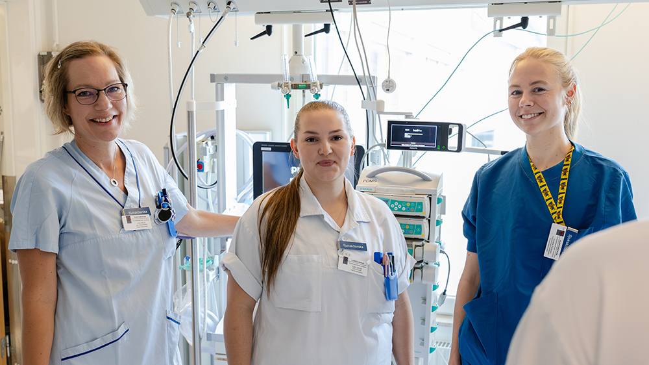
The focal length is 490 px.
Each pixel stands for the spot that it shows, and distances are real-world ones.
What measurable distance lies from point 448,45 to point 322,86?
1.03 meters

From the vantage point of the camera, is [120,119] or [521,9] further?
[521,9]

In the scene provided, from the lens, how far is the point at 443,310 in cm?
306

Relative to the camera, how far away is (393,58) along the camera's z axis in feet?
9.71

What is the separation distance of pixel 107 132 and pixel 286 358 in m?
0.81

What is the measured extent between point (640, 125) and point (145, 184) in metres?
2.34

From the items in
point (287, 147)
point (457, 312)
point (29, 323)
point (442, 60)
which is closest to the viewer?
point (29, 323)

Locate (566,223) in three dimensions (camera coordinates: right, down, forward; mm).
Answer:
(683, 114, 1381)

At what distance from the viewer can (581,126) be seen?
2500 millimetres

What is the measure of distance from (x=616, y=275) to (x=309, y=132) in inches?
42.7

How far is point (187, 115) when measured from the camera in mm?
1744

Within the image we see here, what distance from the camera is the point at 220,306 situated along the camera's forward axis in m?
2.60

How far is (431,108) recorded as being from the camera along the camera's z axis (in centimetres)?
291

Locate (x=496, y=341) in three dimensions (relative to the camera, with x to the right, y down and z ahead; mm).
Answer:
(520, 479, 1479)

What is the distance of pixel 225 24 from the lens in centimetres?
299

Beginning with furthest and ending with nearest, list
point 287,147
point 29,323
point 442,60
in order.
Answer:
point 442,60
point 287,147
point 29,323

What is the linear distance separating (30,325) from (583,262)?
136 centimetres

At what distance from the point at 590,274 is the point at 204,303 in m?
1.93

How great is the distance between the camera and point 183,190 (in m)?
2.69

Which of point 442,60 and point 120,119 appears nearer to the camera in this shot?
point 120,119

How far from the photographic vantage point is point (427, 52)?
2883mm

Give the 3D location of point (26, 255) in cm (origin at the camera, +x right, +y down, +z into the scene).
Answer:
(-78, 19, 128)
